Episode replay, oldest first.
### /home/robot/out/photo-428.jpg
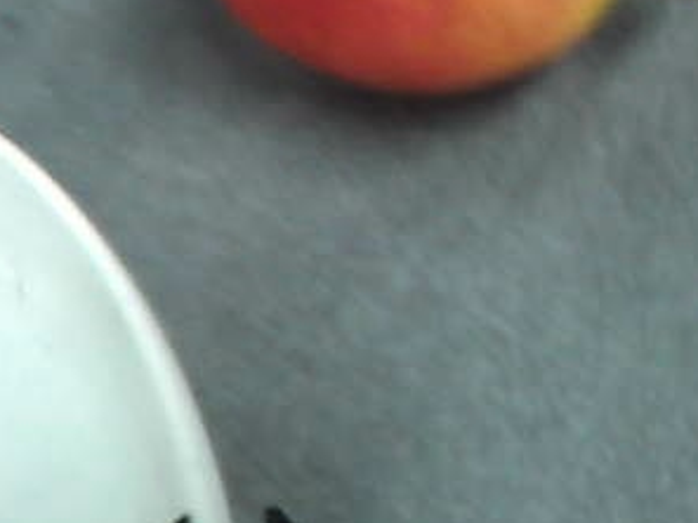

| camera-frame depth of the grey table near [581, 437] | 6.6 inches. |
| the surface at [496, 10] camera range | 5.7 inches. |
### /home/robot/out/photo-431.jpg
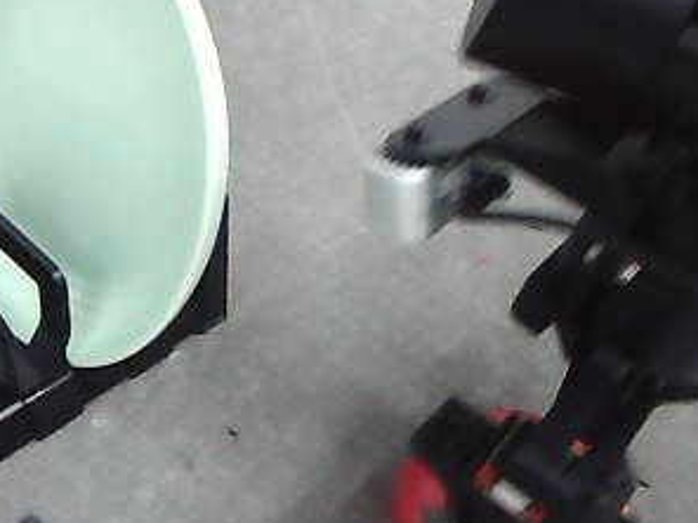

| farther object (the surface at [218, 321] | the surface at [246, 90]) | The surface at [246, 90]. |
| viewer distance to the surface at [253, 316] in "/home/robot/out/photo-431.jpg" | 19.3 inches. |
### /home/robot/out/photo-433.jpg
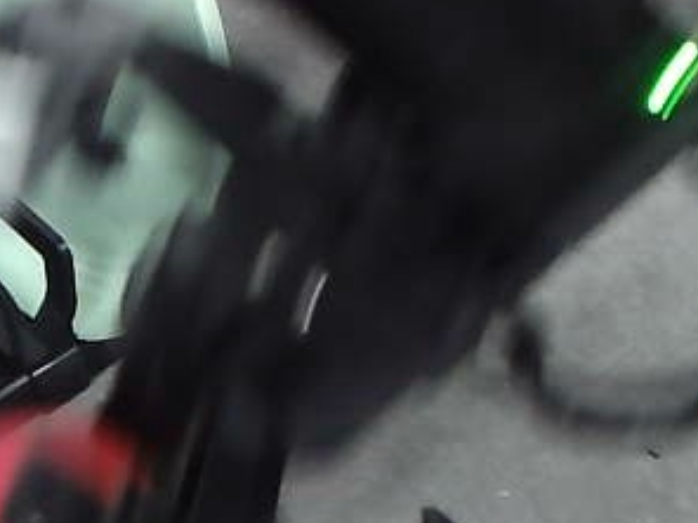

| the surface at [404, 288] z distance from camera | 8.6 inches. |
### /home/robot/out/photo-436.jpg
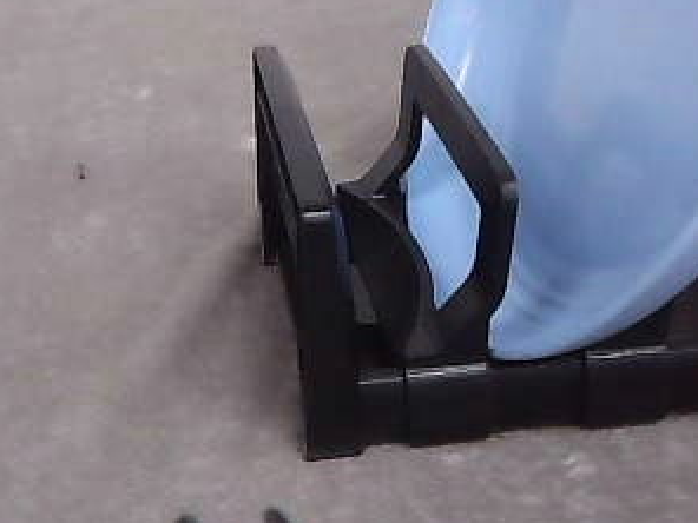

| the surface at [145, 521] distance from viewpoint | 11.0 inches. |
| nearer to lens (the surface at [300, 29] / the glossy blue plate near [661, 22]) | The glossy blue plate near [661, 22]. |
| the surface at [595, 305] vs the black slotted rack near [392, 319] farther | The black slotted rack near [392, 319]. |
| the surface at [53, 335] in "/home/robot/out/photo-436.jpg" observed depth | 13.8 inches. |
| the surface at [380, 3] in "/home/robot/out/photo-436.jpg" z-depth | 24.8 inches. |
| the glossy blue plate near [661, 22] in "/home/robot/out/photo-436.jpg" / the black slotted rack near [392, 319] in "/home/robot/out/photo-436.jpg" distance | 4.4 inches. |
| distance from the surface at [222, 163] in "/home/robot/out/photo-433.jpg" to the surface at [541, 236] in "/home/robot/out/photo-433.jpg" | 2.7 inches. |
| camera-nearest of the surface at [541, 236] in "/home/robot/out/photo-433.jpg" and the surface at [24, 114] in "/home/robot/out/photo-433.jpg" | The surface at [541, 236] in "/home/robot/out/photo-433.jpg". |
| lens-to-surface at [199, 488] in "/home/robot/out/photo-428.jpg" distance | 4.6 inches. |
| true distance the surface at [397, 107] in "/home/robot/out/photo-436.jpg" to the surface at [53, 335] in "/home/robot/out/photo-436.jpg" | 8.6 inches. |
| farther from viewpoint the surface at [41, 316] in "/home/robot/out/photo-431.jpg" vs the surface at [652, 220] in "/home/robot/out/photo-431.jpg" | The surface at [41, 316] in "/home/robot/out/photo-431.jpg". |
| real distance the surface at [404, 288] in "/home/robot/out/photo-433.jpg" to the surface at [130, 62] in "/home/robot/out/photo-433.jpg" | 2.9 inches. |
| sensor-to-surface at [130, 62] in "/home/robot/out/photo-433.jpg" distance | 8.8 inches. |
